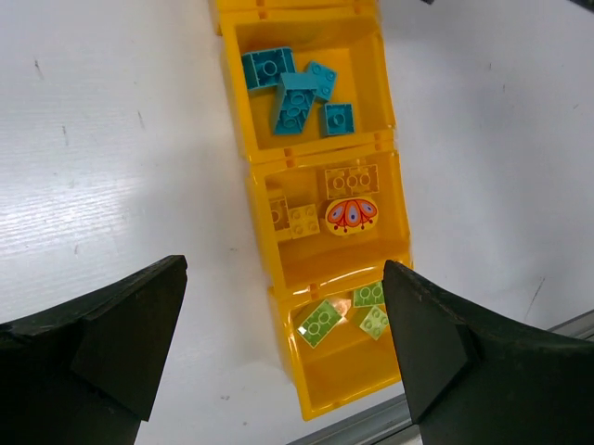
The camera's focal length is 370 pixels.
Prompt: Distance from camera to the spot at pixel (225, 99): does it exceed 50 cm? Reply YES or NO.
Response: NO

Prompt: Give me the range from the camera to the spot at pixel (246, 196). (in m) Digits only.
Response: 0.378

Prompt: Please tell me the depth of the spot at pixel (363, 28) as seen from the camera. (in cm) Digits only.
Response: 34.9

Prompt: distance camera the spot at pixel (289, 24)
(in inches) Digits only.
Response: 12.0

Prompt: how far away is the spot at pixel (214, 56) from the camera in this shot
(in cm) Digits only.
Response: 35.4

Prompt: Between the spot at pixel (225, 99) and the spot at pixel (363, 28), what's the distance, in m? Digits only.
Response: 0.150

